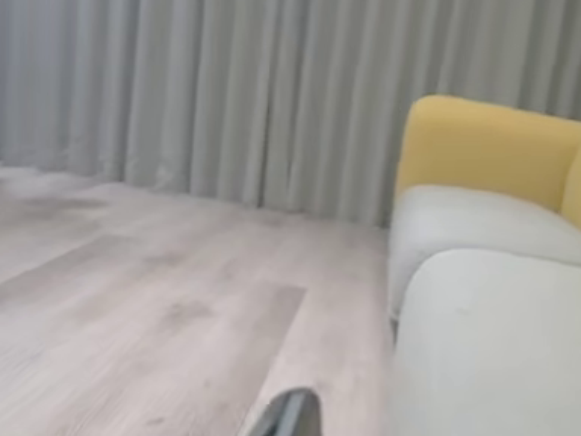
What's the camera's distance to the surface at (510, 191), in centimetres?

~273.2 cm

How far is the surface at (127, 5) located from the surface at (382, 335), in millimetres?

~2308 mm

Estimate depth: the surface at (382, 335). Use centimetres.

~200.9 cm

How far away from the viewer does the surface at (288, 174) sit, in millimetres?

~3722 mm

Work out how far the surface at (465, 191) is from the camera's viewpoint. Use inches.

~97.7 in

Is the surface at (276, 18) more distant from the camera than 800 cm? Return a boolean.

false

